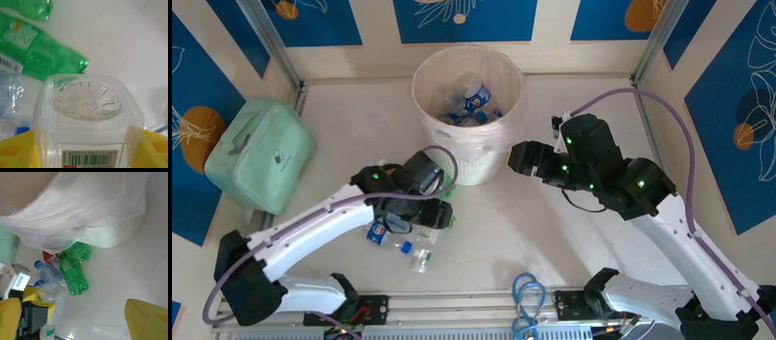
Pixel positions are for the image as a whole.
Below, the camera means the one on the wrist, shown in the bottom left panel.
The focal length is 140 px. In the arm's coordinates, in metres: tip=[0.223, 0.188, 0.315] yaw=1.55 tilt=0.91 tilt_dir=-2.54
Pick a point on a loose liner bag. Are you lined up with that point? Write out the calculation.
Loose liner bag: at (75, 207)
Spot straight below the gripper: (147, 292)
Gap right in the image ≈ -0.030 m
Gap up in the image ≈ 0.109 m
Image right, in the arm's axes = (cos(yaw), sin(yaw)) = (cos(1.55), sin(1.55)) = (0.021, 1.000)
Image up, in the arm's axes = (-sin(yaw), cos(yaw)) = (-1.000, 0.021)
Move = gap right * image right + gap up * image up = -0.030 * (0.021, 1.000) + 0.109 * (-1.000, 0.021) = (-0.110, -0.028) m
New position = tip + move = (0.223, 0.188) + (-0.110, -0.028) = (0.113, 0.160) m
Distance to move = sqrt((-0.110)^2 + (-0.028)^2) = 0.114 m
Lined up (within 0.02 m)? 0.114 >= 0.02, so no
